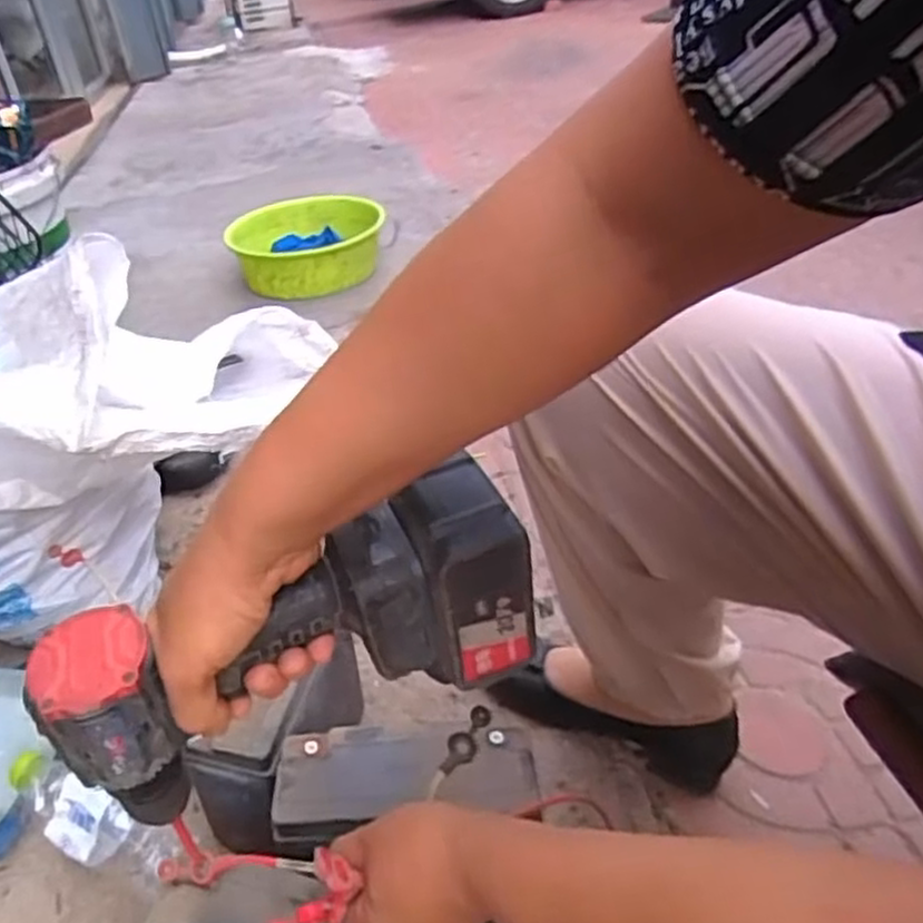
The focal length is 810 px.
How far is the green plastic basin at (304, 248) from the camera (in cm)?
166.8
